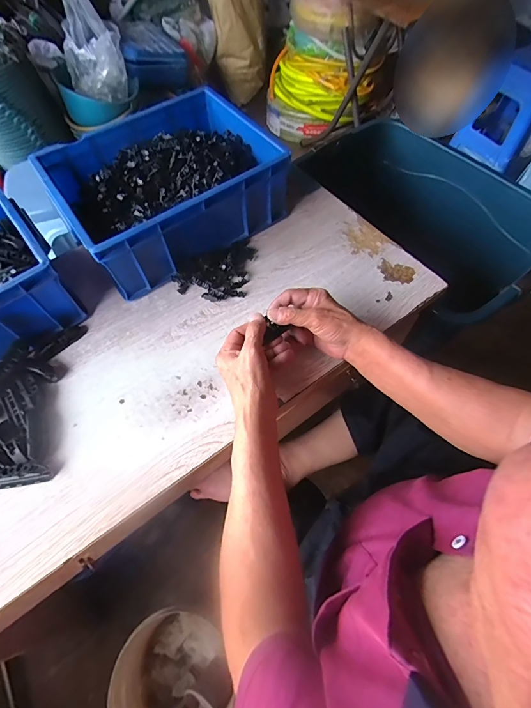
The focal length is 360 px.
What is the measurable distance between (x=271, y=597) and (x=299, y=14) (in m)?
2.652

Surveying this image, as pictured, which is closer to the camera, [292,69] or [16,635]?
[16,635]

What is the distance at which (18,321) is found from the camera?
491mm

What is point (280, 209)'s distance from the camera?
642mm

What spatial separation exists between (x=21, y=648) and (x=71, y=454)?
84.4 centimetres

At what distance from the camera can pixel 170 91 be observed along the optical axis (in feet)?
5.850

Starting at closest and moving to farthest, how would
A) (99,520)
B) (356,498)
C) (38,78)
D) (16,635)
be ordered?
(99,520) < (356,498) < (16,635) < (38,78)

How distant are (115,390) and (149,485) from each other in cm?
14.3

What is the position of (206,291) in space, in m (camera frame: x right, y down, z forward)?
(-0.096, -0.103, 0.583)

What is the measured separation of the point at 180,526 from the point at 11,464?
2.383 ft

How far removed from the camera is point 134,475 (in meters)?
0.456

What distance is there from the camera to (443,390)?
0.414 meters

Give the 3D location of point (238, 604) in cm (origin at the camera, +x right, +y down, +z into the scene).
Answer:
(-2.6, 24.6, 36.0)

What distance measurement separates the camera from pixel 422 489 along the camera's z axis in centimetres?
39.3

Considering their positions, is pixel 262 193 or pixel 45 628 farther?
pixel 45 628

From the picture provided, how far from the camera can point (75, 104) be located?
1337mm

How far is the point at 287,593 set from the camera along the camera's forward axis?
1.176 ft

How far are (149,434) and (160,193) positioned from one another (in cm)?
39.3

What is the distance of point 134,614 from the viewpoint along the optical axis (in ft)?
3.409

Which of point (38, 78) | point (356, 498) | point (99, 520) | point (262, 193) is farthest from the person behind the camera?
point (38, 78)

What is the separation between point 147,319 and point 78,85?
1312mm

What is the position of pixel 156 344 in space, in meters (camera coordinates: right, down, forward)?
(-0.166, -0.015, 0.547)

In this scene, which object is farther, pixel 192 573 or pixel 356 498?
pixel 192 573
